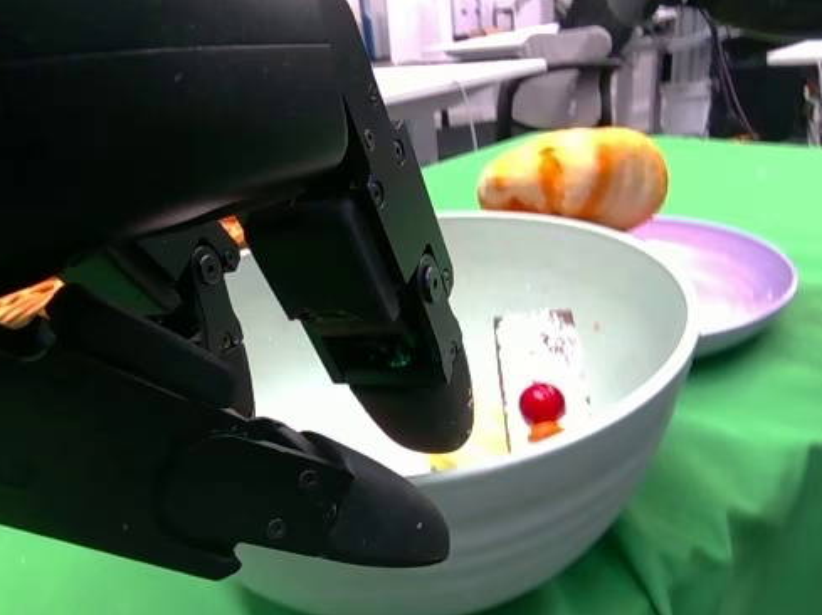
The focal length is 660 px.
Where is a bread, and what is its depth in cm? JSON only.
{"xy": [572, 173], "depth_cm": 35.7}
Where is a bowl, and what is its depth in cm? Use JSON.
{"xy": [602, 432], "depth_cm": 15.3}
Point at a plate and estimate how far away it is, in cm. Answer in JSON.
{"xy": [740, 273], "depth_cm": 40.4}
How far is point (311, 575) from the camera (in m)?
0.165
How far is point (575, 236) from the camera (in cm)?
27.0
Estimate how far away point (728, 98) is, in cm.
246.5
